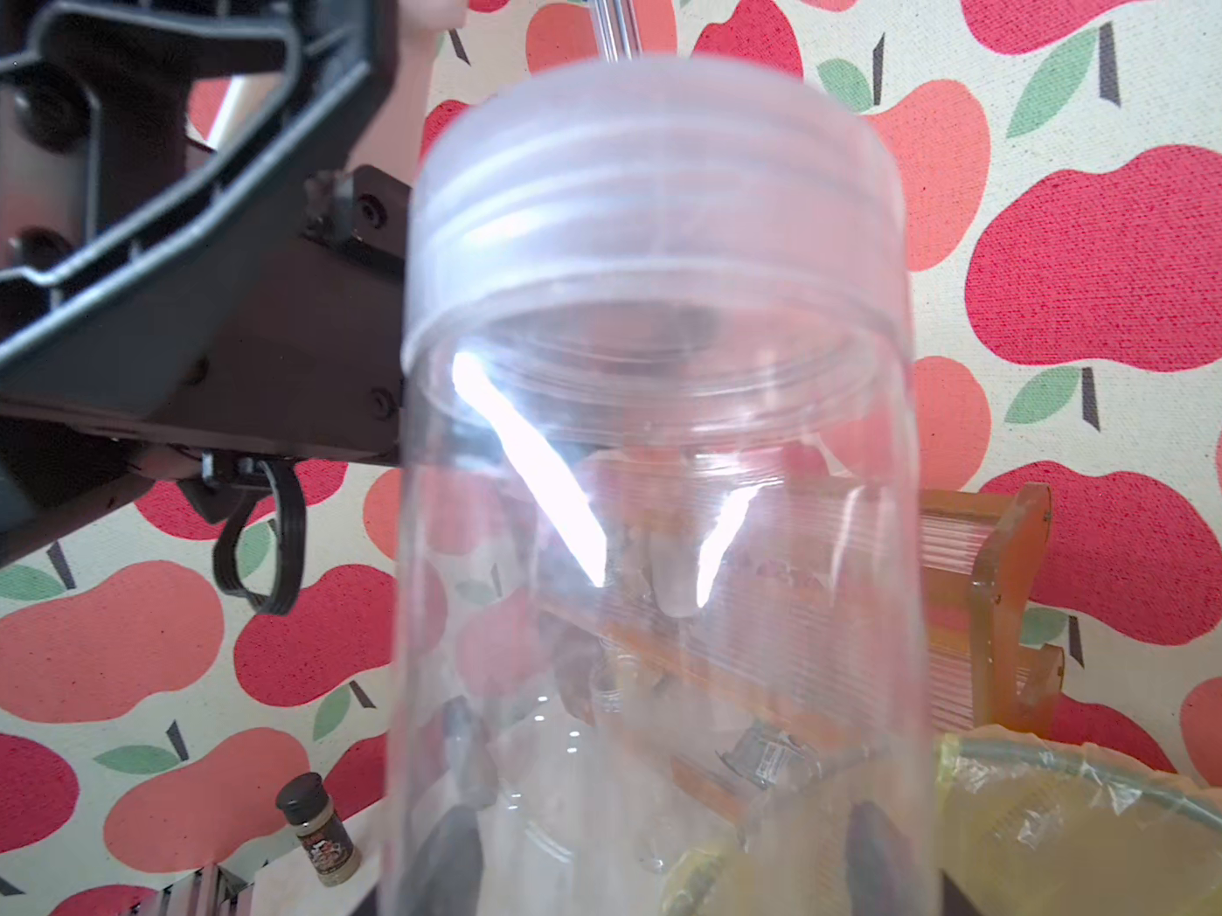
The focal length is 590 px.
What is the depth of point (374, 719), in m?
0.730
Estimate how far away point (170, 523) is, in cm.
58.7
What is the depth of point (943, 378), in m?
0.532
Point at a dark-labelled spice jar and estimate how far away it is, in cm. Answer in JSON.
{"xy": [304, 802], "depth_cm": 57.4}
